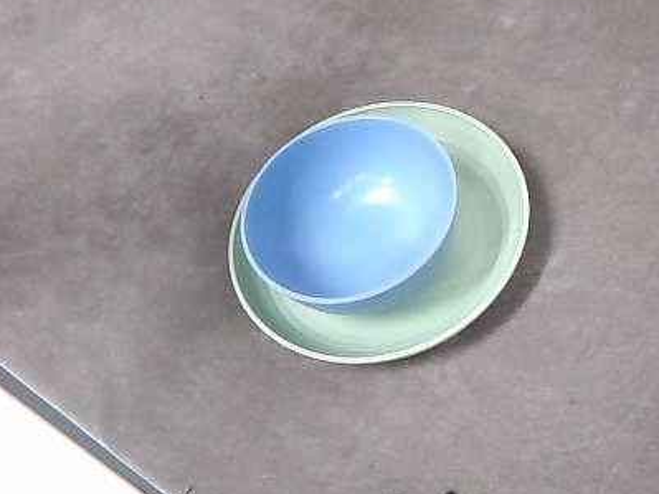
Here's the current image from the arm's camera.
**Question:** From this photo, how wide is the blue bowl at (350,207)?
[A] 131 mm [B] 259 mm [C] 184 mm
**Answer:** A

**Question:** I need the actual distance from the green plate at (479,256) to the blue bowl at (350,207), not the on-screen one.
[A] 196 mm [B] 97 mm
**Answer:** B

